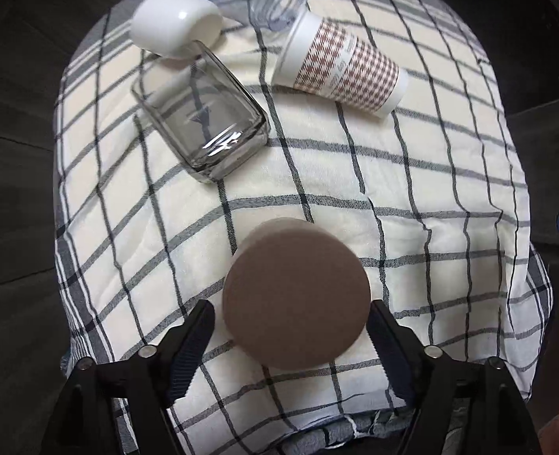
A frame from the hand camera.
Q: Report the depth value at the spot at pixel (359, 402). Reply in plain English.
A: Roughly 20.9 centimetres from the viewpoint.
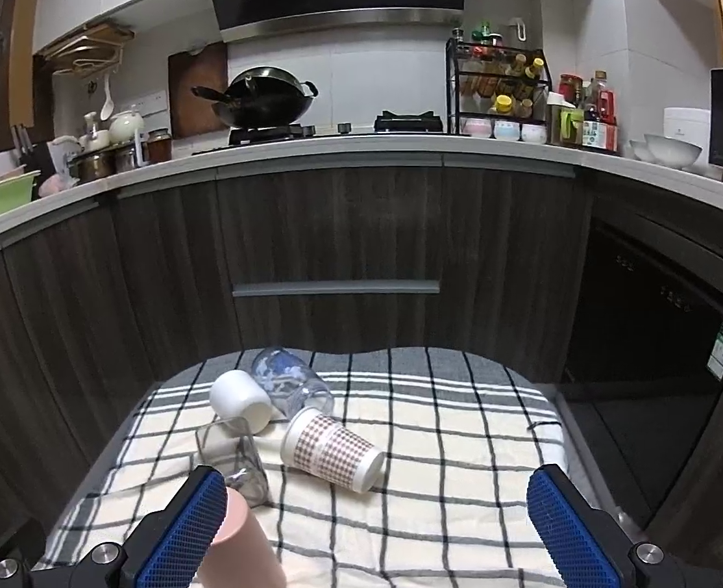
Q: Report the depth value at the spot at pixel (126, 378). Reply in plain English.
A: Roughly 114.0 centimetres from the viewpoint.
